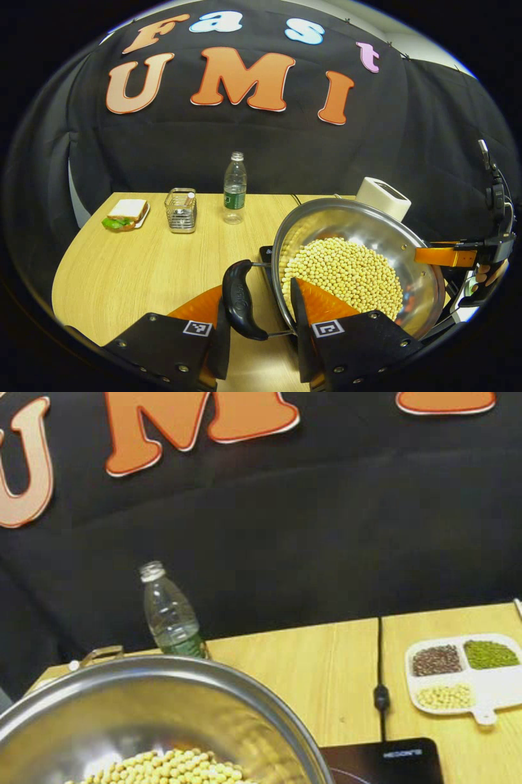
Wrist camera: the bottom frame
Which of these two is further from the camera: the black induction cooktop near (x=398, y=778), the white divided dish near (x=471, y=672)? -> white divided dish
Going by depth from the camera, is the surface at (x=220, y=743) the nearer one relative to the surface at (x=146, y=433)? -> Yep.
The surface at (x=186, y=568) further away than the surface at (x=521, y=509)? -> Yep.
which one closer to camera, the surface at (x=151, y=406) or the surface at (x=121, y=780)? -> surface at (x=121, y=780)
